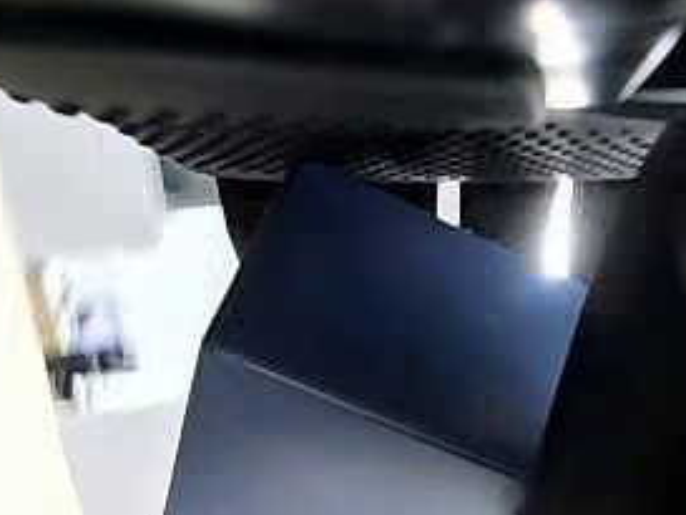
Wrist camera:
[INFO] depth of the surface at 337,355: 79 millimetres
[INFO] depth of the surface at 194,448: 84 millimetres
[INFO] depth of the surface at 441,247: 92 millimetres
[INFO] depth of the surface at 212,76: 60 millimetres
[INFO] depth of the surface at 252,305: 81 millimetres
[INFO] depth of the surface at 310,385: 76 millimetres
